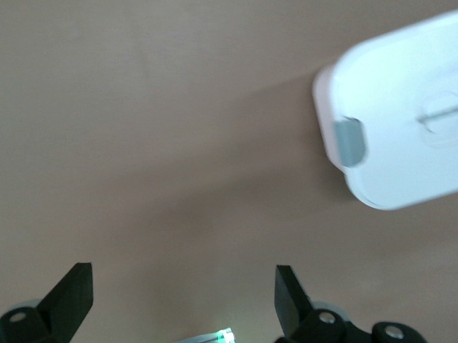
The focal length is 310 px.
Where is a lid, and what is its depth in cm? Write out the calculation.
Position in the image: (395, 83)
Endpoints: (393, 32), (393, 208)
Span in pixels = 208 - 32 = 176 px
Real span ≈ 23.8 cm
Depth = focal length · real span / span in pixels = 310 · 23.8 / 176 = 41.9 cm
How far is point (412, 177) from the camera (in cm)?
43.1
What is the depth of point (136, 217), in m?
0.59
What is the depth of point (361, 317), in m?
0.67
